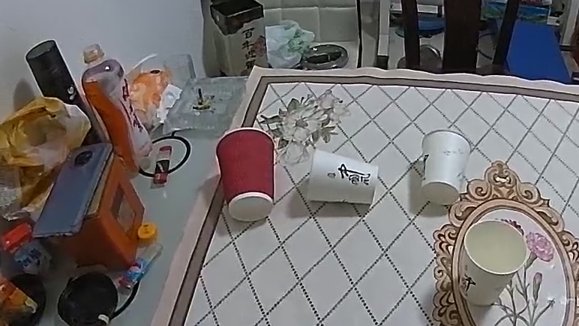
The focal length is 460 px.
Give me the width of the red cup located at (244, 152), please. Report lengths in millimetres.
71 mm.

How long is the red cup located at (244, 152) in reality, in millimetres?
129 mm.

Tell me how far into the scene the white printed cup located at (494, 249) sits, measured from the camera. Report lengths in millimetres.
465 mm.

